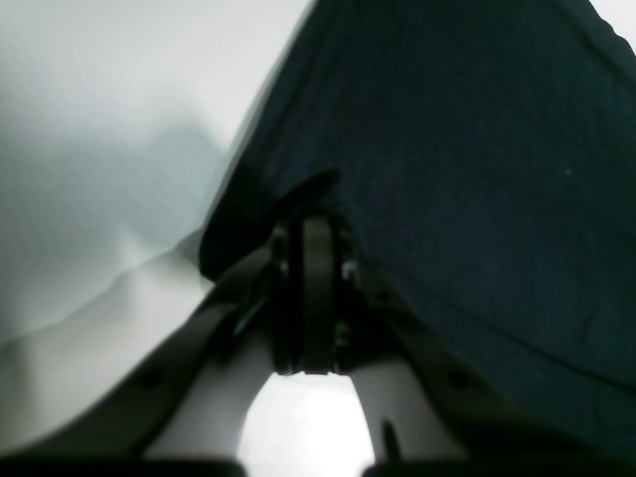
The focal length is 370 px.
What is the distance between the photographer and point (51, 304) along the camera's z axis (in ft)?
0.43

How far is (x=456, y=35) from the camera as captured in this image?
237 mm

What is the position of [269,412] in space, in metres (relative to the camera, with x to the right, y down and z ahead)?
(-0.022, 0.078, 0.162)

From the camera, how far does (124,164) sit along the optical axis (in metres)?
0.15

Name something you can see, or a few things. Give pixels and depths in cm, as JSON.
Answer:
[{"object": "cloth", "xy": [477, 164], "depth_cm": 23.3}]

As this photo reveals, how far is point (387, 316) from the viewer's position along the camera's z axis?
0.08m

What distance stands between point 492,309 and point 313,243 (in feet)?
0.48

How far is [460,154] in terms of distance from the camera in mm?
229

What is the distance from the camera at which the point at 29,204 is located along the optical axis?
0.13 metres

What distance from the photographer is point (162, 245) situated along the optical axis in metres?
0.15

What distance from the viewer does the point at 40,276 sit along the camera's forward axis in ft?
0.43

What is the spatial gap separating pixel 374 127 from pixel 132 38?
123mm

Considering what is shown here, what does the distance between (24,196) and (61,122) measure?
0.03m

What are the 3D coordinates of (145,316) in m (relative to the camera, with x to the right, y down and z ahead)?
(-0.068, 0.031, 0.143)

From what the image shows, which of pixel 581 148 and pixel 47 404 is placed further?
pixel 581 148

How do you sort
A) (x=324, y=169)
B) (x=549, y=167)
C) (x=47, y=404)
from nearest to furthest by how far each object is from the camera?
(x=47, y=404) → (x=324, y=169) → (x=549, y=167)

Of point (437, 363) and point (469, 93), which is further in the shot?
point (469, 93)

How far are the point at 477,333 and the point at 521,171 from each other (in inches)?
4.67
